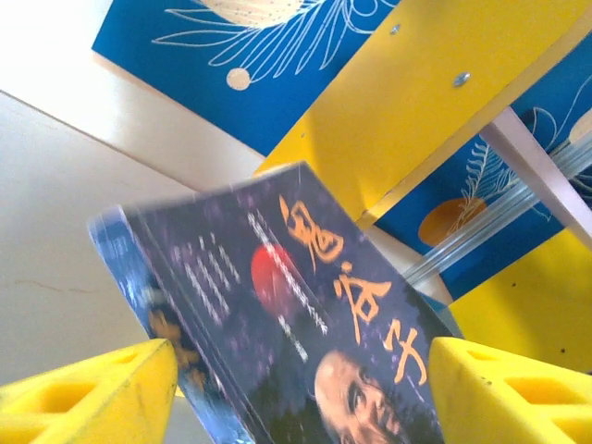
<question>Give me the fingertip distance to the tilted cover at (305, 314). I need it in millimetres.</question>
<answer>75 millimetres</answer>
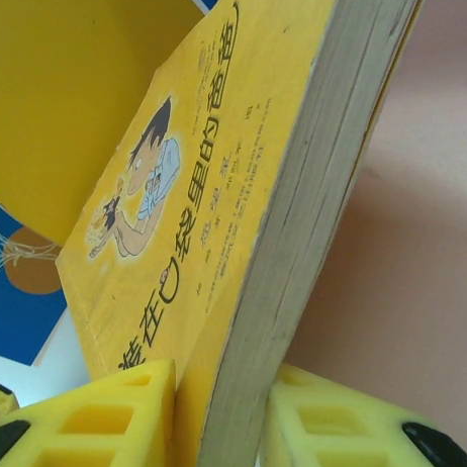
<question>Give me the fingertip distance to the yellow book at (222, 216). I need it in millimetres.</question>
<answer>39 millimetres</answer>
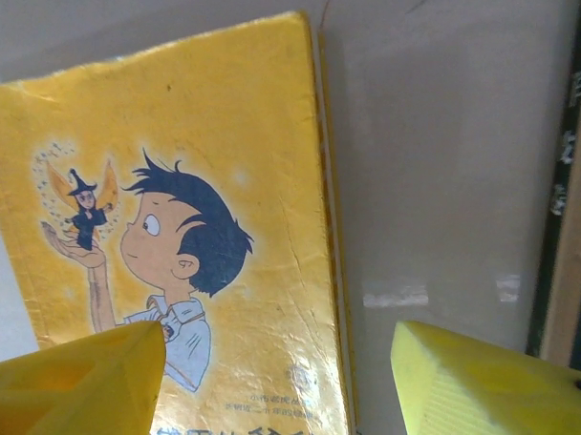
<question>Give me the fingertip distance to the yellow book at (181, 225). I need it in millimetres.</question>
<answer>48 millimetres</answer>
